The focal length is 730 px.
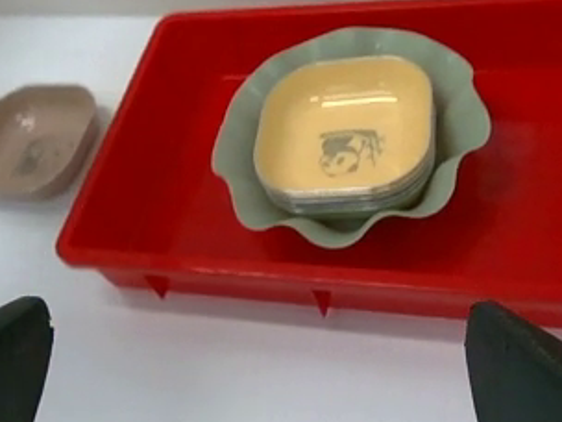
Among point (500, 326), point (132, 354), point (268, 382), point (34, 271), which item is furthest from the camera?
point (34, 271)

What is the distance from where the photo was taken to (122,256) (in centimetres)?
56.7

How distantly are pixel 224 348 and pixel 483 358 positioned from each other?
1.508 ft

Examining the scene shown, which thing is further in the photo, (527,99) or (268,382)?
(527,99)

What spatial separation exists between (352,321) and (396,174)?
12.0 cm

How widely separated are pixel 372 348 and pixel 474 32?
296 millimetres

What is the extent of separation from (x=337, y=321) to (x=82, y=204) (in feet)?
0.76

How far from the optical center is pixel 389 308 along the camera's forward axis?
0.54 meters

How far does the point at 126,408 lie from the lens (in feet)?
1.88

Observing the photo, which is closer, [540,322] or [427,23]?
[540,322]

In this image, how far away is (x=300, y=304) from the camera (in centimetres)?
58.3

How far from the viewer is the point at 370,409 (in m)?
0.52

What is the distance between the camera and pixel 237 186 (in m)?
0.59

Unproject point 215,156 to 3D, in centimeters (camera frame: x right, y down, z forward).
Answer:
(-5.5, -4.6, 61.3)

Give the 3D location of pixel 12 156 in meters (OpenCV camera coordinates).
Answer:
(-0.291, -0.059, 0.784)

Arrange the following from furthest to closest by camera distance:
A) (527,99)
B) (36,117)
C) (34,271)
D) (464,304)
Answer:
(36,117), (34,271), (527,99), (464,304)

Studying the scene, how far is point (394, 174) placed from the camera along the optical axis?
0.58 m

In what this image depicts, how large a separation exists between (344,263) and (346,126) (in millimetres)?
122

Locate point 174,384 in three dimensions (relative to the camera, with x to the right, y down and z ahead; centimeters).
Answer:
(-8.4, 13.7, 57.4)

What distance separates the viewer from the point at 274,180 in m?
0.59

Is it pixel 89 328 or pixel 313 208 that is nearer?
pixel 313 208

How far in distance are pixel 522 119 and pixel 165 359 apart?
366mm

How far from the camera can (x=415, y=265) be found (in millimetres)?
574
